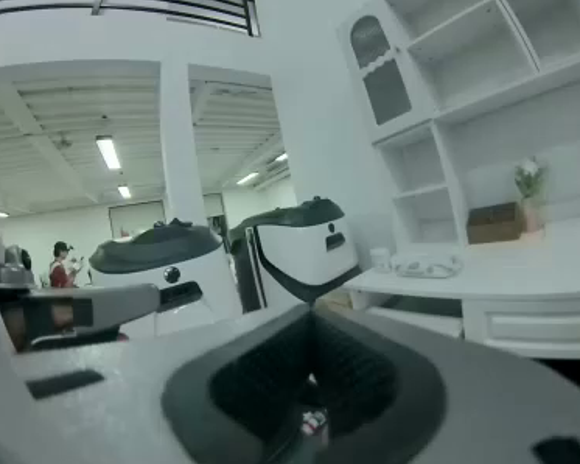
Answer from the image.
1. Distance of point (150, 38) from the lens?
4.2 ft
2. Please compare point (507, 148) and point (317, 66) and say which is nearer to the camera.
Point (507, 148)
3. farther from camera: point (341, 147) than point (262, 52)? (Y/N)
N
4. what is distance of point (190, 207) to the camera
4.9 ft
